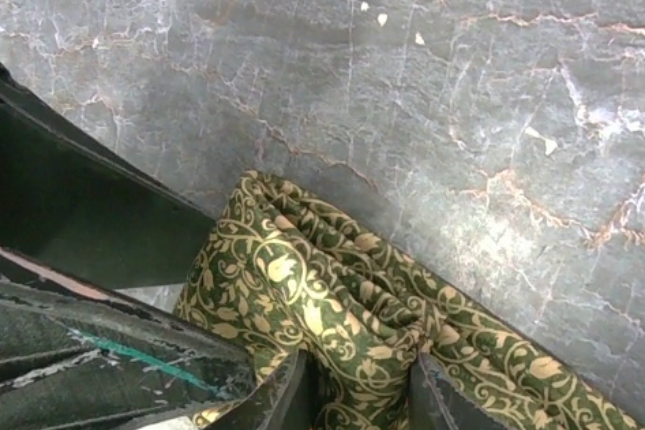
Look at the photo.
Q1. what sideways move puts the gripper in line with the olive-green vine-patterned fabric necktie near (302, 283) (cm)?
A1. 1.3 centimetres to the left

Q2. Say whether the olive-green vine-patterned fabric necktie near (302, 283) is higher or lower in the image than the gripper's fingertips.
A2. higher

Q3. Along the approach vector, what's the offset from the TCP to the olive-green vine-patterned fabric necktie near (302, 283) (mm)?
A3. 7 millimetres

